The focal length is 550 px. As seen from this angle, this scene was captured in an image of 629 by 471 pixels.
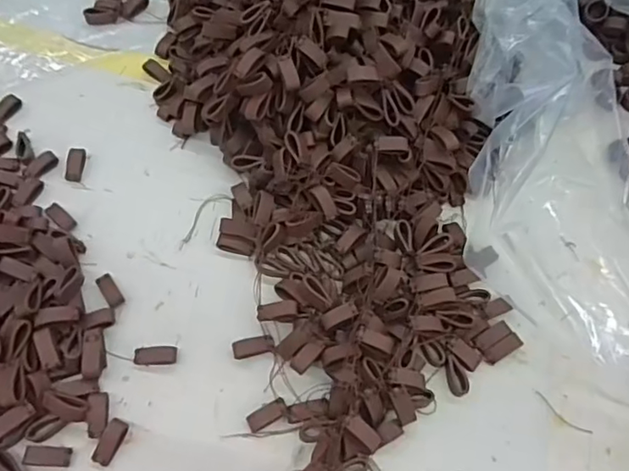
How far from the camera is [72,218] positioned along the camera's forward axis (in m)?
0.356

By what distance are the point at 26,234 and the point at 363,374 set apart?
0.706 feet

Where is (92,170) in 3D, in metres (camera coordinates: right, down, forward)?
(-0.152, -0.044, 0.379)

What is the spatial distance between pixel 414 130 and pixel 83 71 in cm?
25.1

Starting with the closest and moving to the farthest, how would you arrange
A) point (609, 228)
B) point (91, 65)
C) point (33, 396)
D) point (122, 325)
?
point (33, 396)
point (122, 325)
point (609, 228)
point (91, 65)

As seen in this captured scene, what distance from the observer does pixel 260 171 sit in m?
0.349

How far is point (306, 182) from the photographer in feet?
1.138

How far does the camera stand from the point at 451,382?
1.051ft

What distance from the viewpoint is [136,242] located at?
0.356 metres

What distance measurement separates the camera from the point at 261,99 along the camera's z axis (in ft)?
1.146

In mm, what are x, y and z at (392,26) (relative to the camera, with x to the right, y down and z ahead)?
(53, -142, 376)

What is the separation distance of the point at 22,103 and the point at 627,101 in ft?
1.455

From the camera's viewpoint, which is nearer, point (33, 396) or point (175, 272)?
point (33, 396)

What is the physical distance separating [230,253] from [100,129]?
0.137 metres

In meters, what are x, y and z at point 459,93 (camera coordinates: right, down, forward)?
(0.096, -0.095, 0.368)

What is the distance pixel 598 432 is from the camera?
31.3 cm

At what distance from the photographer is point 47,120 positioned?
393 mm

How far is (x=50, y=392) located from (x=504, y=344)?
0.846 feet

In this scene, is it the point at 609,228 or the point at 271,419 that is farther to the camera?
the point at 609,228

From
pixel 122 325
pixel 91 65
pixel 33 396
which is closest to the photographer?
pixel 33 396

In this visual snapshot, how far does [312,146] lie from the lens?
354 mm

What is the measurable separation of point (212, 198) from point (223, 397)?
0.131m
